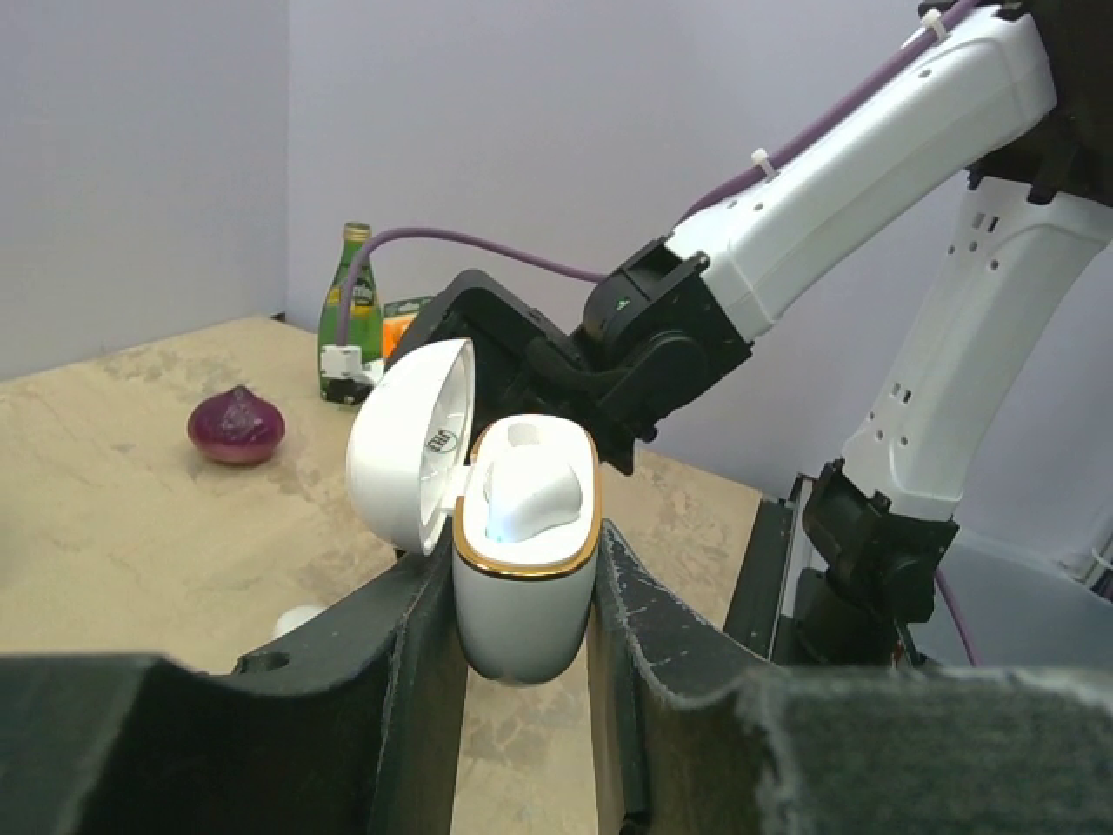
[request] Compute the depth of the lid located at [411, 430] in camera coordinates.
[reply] 9.7 cm
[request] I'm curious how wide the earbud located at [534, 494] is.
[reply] 1.4 cm
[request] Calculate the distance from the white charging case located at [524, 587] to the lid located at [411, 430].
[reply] 2.7 cm
